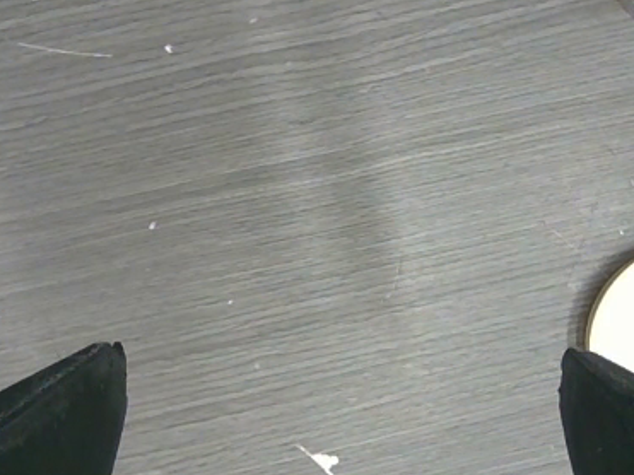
Estimate the distance between the camera and the surface at (52, 214). Answer in inches. Answer in JSON.
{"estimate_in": 12}
Estimate the distance between the camera and the surface at (260, 106). Answer in inches. Answer in JSON.
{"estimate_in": 12}
Estimate the distance between the camera and the surface at (600, 105). Answer in inches. Answer in JSON.
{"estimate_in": 13}
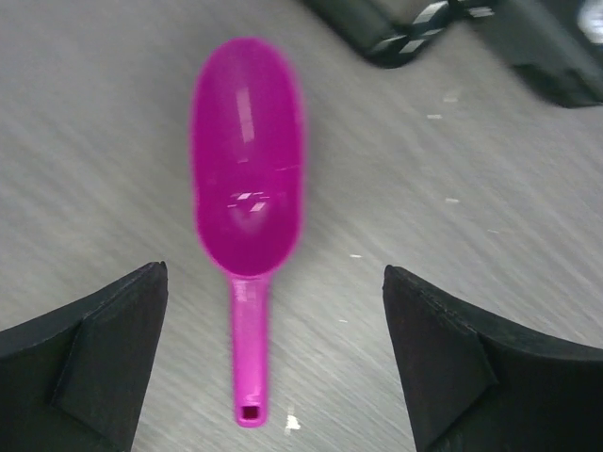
Estimate the distance between the camera and the surface at (554, 56). Answer in inches. Answer in JSON.
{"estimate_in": 9}
Estimate the distance between the camera and the surface at (349, 179). Answer in inches. Answer in JSON.
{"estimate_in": 10}
Estimate the distance between the camera and the surface at (208, 217). Answer in inches. Answer in JSON.
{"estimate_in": 8}
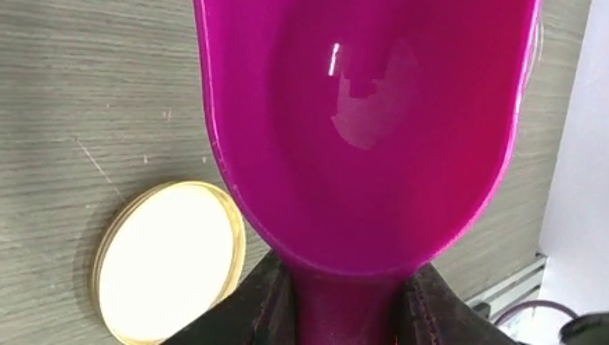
Estimate the distance between the camera and the surface at (373, 20). Answer in inches. Answer in JSON.
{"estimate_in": 4}
Estimate the distance between the camera and the surface at (593, 32). Answer in inches. Answer in JSON.
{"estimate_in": 30}
Estimate the distance between the camera and the surface at (469, 33). Answer in inches. Answer in JSON.
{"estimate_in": 4}
